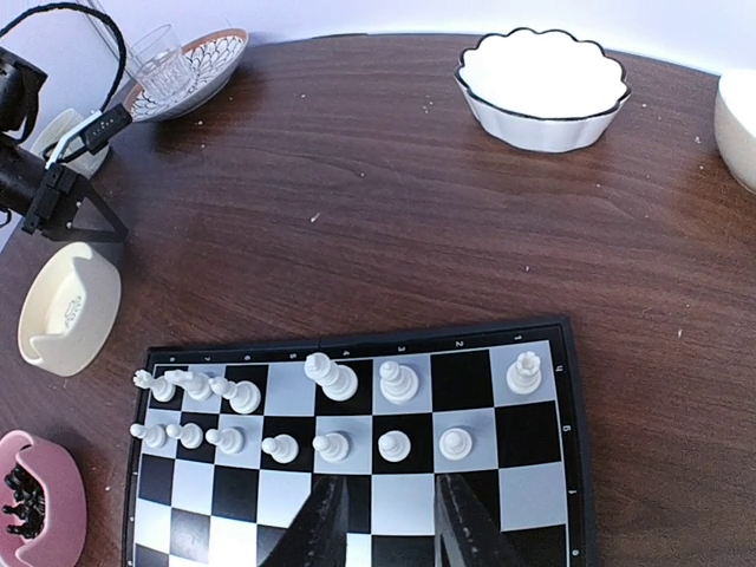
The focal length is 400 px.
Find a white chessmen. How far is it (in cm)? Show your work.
Location: (337, 378)
Edges: (320, 385), (340, 365)
Size in pixels = √((340 − 320)² + (385 − 365)²) = 28 px
Actual size ≈ 1.4 cm
Distance from the camera = focal length × actual size ÷ size in pixels = 400 × 1.4 ÷ 28 = 20.0 cm
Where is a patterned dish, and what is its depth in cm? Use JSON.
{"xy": [214, 56], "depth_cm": 49.2}
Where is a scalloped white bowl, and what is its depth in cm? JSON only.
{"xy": [545, 91], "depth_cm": 30.5}
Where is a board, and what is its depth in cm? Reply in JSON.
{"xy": [203, 507], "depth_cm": 19.2}
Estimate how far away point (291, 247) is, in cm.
29.1
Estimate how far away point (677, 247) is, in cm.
22.0
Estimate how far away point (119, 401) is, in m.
0.260
